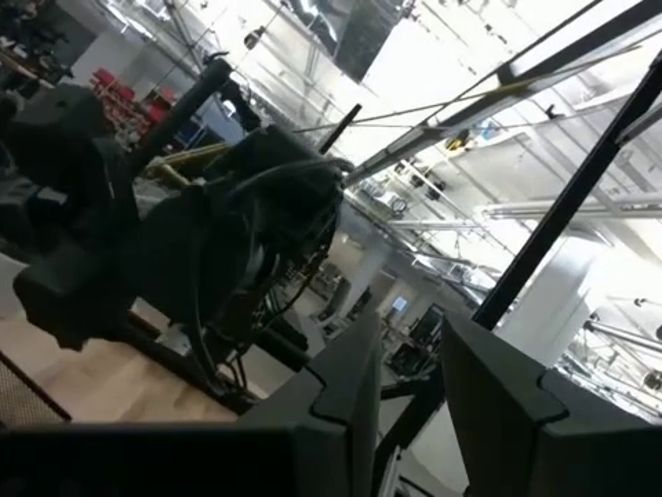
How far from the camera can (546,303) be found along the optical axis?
3.857m

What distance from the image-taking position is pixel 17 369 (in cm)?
43.3

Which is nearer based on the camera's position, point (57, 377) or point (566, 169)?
point (57, 377)

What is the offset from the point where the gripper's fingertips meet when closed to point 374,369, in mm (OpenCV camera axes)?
(-13, 1, -31)

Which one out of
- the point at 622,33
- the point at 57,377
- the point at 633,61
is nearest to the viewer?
the point at 57,377

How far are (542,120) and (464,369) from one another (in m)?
4.087

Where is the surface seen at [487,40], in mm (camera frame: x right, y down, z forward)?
(1167, -1547, 3233)

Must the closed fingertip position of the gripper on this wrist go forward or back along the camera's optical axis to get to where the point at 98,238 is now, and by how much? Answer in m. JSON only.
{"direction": "forward", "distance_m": 0.178}

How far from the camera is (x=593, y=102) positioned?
10.090ft

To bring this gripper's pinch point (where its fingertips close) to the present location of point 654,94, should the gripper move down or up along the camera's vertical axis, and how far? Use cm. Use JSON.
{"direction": "up", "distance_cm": 32.2}

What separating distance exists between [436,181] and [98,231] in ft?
17.280

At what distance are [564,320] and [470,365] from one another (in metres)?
4.243

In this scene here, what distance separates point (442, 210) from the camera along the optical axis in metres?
5.322

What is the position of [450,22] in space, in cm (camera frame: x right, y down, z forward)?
(92.2, -173.9, 337.3)

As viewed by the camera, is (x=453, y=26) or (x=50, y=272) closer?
(x=50, y=272)

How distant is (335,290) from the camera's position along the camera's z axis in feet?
17.094

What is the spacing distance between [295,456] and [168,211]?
222 millimetres

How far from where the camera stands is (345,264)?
5348mm

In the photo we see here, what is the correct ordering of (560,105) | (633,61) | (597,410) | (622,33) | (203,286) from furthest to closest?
(560,105), (633,61), (622,33), (203,286), (597,410)

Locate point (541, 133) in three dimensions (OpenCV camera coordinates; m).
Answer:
(1.837, -1.007, 3.747)

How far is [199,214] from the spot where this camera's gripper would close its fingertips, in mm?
161

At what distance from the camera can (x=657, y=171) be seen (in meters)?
3.144

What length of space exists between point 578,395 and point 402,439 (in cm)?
82.6

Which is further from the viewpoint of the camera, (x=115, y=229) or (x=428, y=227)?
(x=428, y=227)

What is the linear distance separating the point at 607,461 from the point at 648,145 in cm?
383.5

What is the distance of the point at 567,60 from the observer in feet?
6.053

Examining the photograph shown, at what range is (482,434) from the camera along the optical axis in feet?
0.241
